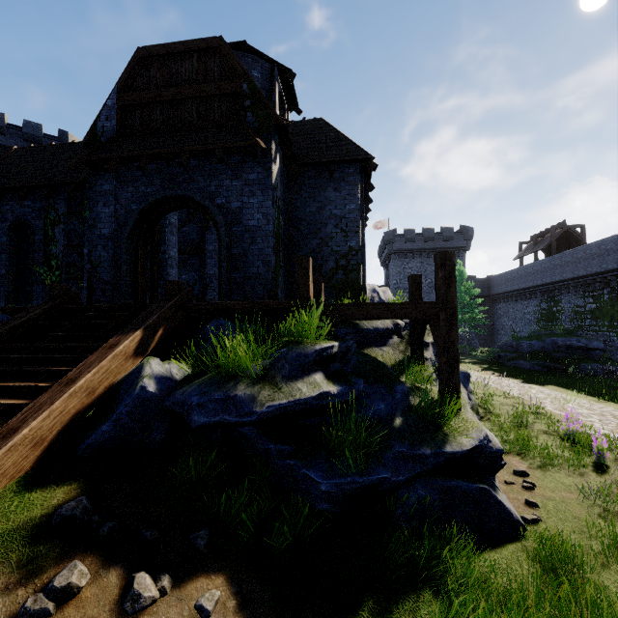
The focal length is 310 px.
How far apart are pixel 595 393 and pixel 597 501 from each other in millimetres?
13825

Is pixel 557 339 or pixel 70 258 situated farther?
pixel 557 339

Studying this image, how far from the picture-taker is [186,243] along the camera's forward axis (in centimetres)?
1914

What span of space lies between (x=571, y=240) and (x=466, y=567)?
1553 inches

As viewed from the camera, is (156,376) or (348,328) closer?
(156,376)

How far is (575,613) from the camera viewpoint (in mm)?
3434

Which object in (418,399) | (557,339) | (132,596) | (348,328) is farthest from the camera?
(557,339)

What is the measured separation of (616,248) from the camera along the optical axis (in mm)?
22922

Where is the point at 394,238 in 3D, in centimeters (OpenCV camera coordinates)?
(1198, -981, 4331)

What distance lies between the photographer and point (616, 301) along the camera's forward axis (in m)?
23.6

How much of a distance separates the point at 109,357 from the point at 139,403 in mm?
1182

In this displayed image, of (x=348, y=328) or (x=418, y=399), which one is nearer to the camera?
(x=418, y=399)

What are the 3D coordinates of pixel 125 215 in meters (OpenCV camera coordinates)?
(-6.15, -3.11, 10.33)

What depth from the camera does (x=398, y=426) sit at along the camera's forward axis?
5.31 m

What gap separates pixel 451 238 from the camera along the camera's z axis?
42.1m

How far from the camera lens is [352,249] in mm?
12281

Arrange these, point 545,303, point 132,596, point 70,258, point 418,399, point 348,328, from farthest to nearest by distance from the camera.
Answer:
point 545,303
point 70,258
point 348,328
point 418,399
point 132,596

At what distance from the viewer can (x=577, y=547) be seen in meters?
4.83

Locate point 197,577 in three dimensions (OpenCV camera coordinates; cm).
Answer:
(-118, 283, 326)

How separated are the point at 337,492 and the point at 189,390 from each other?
2.50 metres

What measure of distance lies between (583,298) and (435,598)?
32447mm

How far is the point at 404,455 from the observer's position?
4852 mm

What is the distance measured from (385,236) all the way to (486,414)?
35342 millimetres
